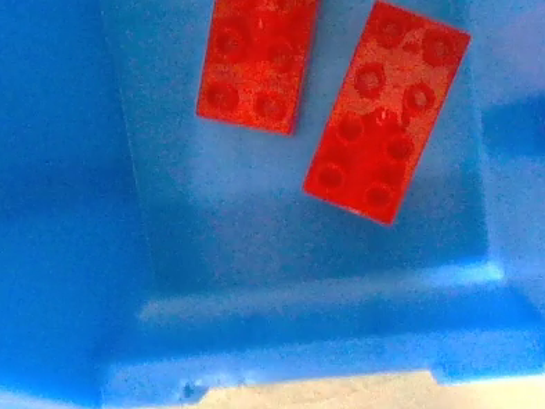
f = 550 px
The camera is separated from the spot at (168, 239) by 8.1 inches.
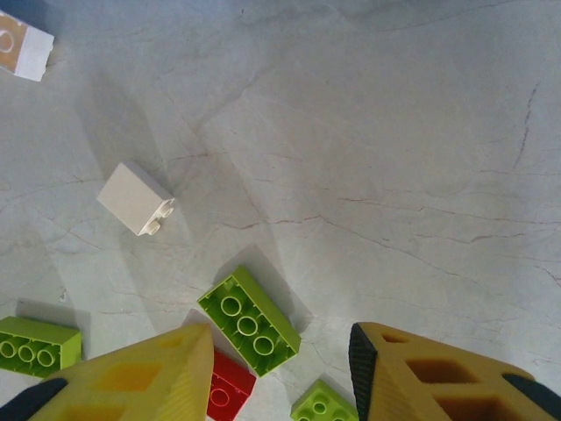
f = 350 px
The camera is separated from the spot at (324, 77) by 8.0 inches.
